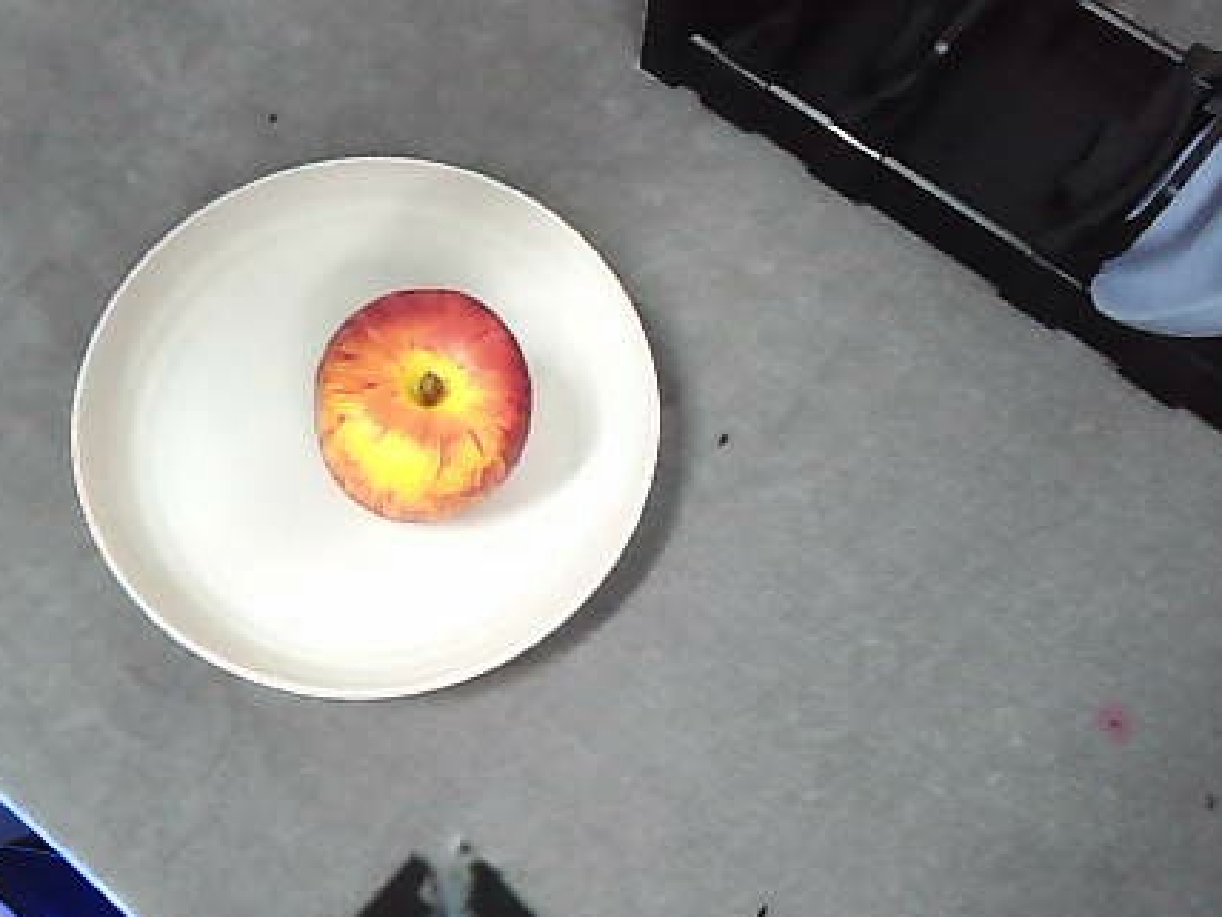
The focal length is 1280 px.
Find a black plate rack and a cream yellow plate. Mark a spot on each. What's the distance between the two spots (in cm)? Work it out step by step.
Black plate rack: at (952, 101), depth ≈ 48.1 cm
Cream yellow plate: at (206, 524), depth ≈ 45.2 cm
Gap in the image plane ≈ 31.5 cm
Depth gap = 48.1 − 45.2 = 2.9 cm
Distance = √(gap in the image plane² + depth gap²) = √(31.5² + 2.9²) = 31.6 cm
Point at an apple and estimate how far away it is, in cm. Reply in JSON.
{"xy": [423, 404], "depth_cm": 39.7}
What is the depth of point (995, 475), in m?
0.449
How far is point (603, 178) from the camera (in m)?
0.489
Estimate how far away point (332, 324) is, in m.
0.474
